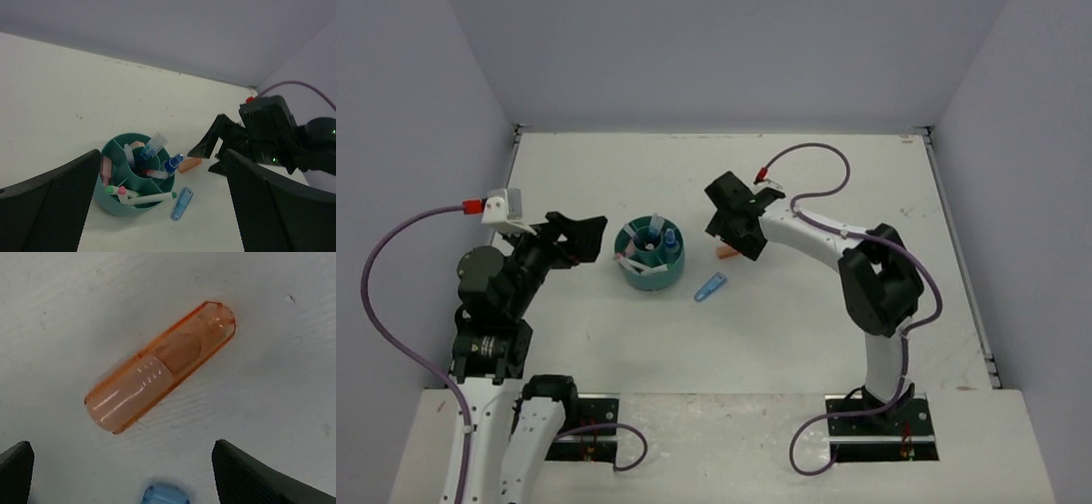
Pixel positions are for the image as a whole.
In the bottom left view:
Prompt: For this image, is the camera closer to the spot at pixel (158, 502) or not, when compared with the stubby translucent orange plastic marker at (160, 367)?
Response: No

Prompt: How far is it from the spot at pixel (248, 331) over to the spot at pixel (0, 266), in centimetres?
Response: 12.6

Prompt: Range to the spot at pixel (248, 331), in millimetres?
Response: 178

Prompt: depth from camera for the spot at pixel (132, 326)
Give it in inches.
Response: 7.3

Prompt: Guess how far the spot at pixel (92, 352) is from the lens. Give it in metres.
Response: 0.193

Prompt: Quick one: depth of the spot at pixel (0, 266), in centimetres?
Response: 18.5

